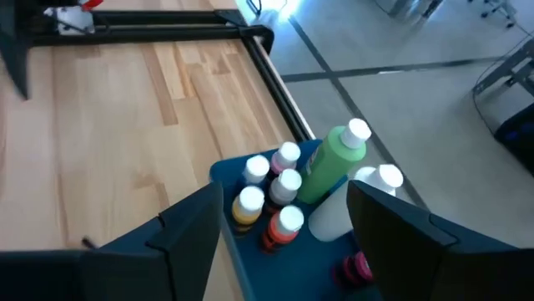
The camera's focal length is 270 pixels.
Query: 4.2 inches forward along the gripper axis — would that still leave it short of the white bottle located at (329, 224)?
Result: Yep.
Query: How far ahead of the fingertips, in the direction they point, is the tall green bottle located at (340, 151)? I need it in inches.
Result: 7.6
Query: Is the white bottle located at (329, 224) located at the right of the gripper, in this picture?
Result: Yep.
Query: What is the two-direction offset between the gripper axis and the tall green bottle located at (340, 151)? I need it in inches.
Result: right 2.9, then down 2.2
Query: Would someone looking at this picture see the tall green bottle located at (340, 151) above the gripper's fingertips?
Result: Yep.
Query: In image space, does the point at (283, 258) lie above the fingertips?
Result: Nope.
